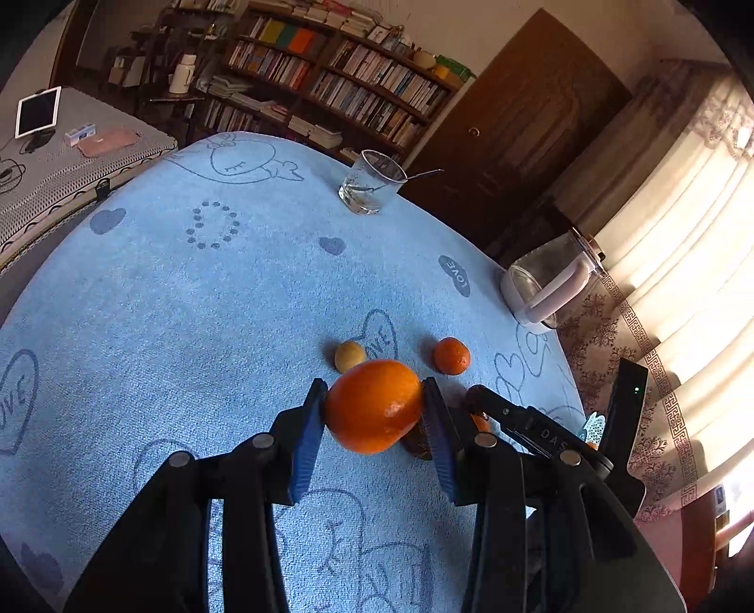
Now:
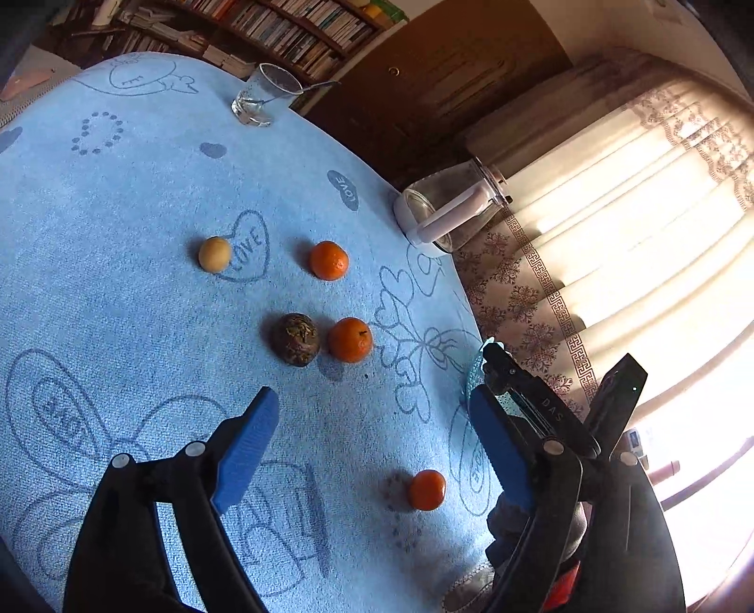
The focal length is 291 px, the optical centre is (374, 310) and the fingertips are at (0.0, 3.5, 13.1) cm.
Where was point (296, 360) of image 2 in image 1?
[426, 456]
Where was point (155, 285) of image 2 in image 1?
[294, 388]
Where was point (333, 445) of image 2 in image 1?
[449, 527]
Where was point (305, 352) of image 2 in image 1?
[435, 449]
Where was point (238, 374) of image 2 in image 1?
[372, 468]
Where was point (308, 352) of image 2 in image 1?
[437, 448]
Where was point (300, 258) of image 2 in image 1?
[425, 355]
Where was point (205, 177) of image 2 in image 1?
[329, 275]
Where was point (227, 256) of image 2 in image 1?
[362, 360]
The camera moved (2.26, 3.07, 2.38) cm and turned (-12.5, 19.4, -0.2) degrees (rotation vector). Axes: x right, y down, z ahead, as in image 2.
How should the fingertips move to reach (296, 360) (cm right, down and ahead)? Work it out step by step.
In image 1: (426, 456)
Lens distortion: too large to triangulate
Estimated depth: about 20.4 cm
Right of the camera: about -5.7 cm
Down from the camera: about 3.7 cm
Offset = (right, down, depth) - fingertips = (-5.7, 3.7, 20.4) - (0.0, 3.5, 13.1) = (-5.7, 0.2, 7.3) cm
Would the fingertips close on that exact spot? no
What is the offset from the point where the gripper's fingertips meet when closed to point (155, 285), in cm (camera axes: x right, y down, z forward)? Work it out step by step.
In image 1: (294, 388)
Lens distortion: too large to triangulate
Estimated depth: about 14.9 cm
Right of the camera: about -14.3 cm
Down from the camera: about -1.6 cm
Offset = (right, down, depth) - fingertips = (-14.3, -1.6, 14.9) - (0.0, 3.5, 13.1) = (-14.3, -5.1, 1.8) cm
Would the fingertips close on that exact spot? no
